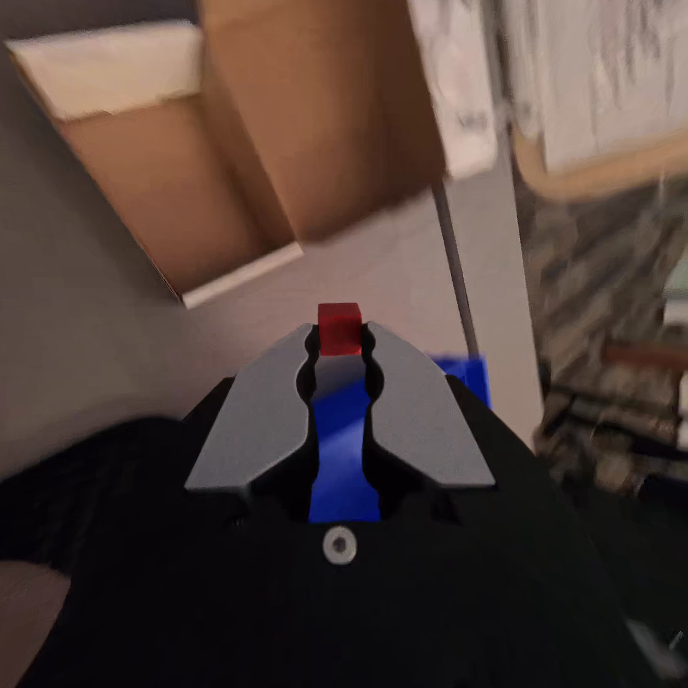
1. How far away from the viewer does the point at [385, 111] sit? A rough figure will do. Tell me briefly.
Somewhere near 9 inches.
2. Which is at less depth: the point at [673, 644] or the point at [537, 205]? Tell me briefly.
It looks like the point at [537, 205] is nearer.
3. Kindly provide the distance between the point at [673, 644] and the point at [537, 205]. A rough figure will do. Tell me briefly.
~158 inches
